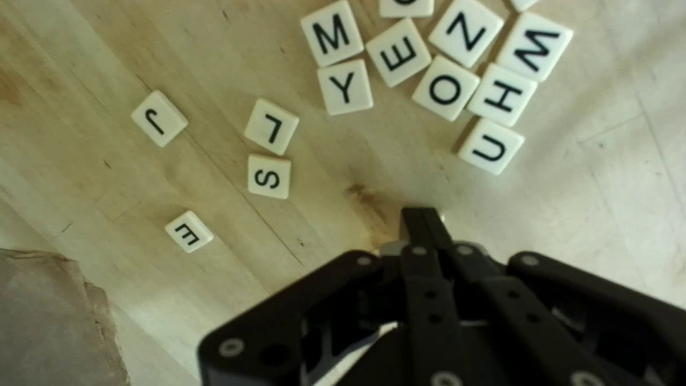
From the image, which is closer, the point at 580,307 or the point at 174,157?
the point at 580,307

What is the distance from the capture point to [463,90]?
0.146 m

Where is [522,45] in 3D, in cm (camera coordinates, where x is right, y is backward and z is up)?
(6.1, -13.6, 5.2)

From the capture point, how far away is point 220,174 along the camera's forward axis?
18.4cm

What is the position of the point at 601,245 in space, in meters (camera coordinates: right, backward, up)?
(0.111, -0.171, -0.022)

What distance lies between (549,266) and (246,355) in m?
0.089

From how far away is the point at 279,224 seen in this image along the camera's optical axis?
0.192 m

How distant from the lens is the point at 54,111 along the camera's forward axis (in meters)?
0.182

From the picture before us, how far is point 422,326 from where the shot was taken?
8.5 centimetres

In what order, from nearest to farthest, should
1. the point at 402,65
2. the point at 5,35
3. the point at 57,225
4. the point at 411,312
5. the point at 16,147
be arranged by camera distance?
the point at 411,312 → the point at 402,65 → the point at 5,35 → the point at 16,147 → the point at 57,225

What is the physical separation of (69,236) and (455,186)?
0.207 m

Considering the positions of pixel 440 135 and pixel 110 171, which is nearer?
pixel 440 135

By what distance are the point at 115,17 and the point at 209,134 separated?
0.057 meters

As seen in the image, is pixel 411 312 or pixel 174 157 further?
pixel 174 157

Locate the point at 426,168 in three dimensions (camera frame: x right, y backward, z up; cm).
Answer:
(3.4, -16.7, 1.1)

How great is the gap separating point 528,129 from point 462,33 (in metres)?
0.046

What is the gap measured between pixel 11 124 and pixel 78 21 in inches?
2.74

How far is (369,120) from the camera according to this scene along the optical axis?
0.528ft

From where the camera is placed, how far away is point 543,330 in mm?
84

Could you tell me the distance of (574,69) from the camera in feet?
0.461

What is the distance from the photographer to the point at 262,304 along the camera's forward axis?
10.0cm

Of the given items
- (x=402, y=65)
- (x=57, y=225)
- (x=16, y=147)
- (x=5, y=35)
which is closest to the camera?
(x=402, y=65)

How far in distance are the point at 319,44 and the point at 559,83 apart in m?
0.089
